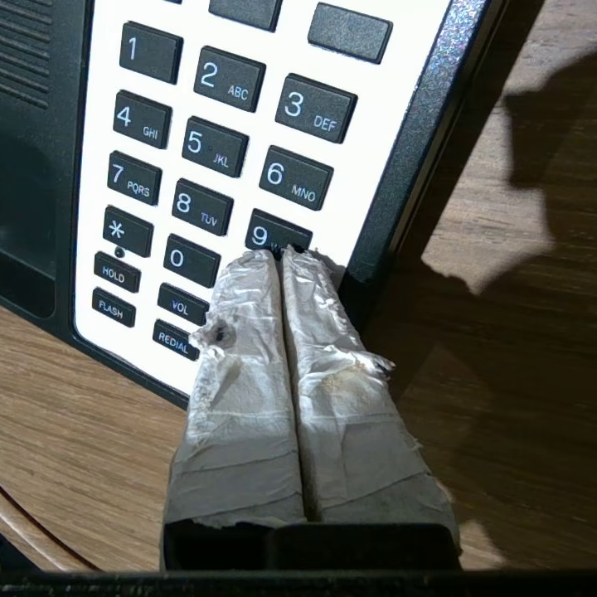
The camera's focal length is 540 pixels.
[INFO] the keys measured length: 1.4 centimetres.
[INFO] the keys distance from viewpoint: 11.9 centimetres.
